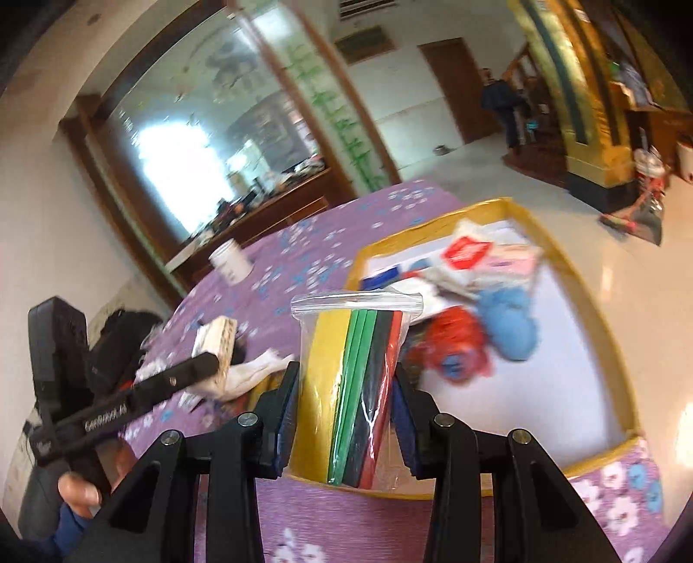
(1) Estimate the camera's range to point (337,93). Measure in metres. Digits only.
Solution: 1.098
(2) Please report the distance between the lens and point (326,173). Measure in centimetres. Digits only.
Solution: 122.3
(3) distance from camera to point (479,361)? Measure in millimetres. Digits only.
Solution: 173
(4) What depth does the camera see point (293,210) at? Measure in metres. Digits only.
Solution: 1.312
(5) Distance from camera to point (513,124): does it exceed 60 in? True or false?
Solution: True
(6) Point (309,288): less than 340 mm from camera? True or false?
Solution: False
